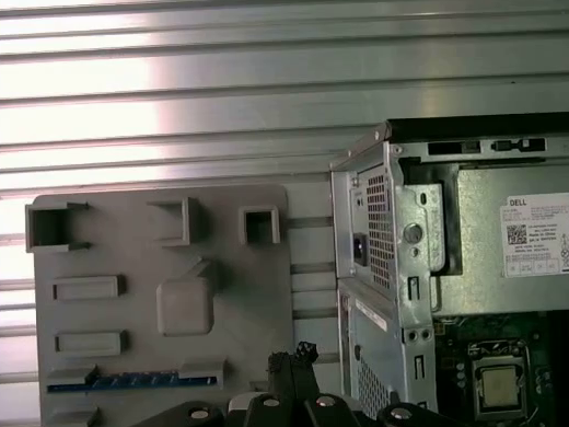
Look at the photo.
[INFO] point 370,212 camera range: 12 in
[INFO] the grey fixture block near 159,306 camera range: 9 in
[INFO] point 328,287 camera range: 15 in
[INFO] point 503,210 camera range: 9 in
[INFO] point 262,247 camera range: 15 in
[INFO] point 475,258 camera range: 9 in
